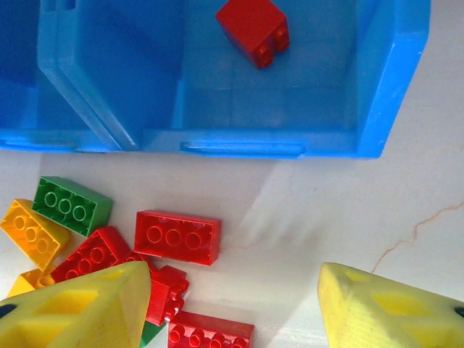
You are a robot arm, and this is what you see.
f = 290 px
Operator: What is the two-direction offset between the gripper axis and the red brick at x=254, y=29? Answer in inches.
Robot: Right by 0.5 in / up by 2.9 in
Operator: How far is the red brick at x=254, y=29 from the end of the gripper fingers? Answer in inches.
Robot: Approximately 6.2 in
